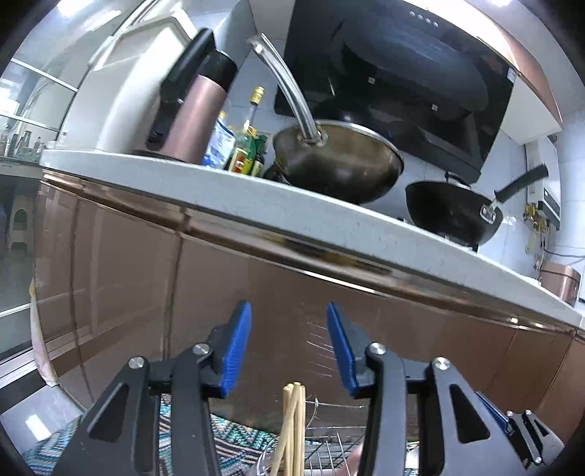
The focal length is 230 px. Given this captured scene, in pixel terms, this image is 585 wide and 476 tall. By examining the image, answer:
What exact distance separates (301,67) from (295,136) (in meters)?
0.450

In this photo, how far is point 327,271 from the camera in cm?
23.4

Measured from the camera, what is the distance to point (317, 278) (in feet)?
0.772

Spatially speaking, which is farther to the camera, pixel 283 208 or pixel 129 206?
pixel 129 206

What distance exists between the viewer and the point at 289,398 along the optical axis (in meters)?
0.146

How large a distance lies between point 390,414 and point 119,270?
35.0 centimetres

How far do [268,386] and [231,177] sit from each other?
10.30 inches

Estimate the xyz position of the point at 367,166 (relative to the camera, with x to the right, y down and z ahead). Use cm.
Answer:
(16.0, -16.5, 42.0)

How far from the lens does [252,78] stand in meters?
0.774

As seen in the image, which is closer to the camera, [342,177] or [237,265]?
[237,265]

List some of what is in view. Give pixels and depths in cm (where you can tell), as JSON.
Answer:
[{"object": "wire rack", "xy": [329, 439]}, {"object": "chopsticks", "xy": [292, 428], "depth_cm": 13.6}]

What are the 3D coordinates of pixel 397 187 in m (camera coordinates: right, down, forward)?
(0.413, -0.226, 0.765)

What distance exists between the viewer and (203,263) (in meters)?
0.246

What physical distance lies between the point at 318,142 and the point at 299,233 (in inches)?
9.48

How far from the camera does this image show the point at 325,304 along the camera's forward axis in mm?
237

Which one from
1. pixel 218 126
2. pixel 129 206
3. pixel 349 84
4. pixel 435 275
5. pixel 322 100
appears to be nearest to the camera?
pixel 435 275

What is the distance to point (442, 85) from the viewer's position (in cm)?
43.6

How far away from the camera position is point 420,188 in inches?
19.29
